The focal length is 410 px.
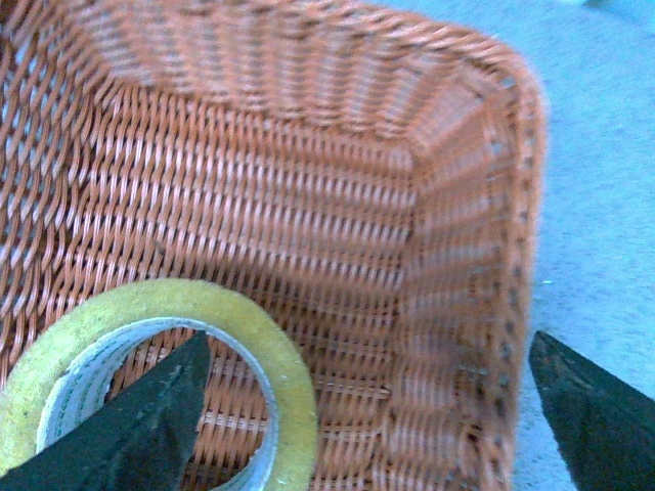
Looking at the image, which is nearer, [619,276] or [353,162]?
[353,162]

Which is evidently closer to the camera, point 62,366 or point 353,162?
point 62,366

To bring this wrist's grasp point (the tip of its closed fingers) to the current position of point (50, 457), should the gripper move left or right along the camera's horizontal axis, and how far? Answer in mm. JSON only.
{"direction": "left", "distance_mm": 50}

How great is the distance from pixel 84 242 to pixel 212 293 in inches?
3.61

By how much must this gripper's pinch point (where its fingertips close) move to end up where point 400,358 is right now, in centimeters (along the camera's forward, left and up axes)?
(10.2, -2.8, -3.1)

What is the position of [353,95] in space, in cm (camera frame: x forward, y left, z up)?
(21.1, -1.3, 8.0)

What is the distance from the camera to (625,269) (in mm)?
251

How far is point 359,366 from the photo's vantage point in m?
0.206

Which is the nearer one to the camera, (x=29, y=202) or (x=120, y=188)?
(x=29, y=202)

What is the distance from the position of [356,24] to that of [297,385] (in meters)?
0.153

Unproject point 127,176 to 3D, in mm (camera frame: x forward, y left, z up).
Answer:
(207, 102, 38)

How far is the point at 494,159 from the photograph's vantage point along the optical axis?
0.593ft

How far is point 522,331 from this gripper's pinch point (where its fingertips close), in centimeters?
8.4

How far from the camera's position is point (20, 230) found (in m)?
0.182

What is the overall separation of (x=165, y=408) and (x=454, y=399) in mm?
127

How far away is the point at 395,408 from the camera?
0.195 meters

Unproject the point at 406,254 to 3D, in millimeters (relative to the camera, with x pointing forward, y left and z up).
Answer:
(219, -42, -2)

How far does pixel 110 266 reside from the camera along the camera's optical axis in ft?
0.648

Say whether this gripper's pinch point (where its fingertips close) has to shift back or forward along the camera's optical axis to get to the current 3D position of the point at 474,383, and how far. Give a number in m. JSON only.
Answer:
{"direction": "forward", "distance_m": 0.060}

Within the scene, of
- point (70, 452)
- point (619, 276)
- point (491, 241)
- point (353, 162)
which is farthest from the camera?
point (619, 276)

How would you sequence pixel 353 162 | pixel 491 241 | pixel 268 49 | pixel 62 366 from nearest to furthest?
pixel 62 366 → pixel 491 241 → pixel 268 49 → pixel 353 162

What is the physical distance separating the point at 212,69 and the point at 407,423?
0.647ft

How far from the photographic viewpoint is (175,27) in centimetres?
18.7

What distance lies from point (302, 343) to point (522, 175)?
127 mm

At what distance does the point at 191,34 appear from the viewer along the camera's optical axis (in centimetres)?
19.0

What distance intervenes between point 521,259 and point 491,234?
1.7cm

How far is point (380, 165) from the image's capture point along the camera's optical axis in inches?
8.91
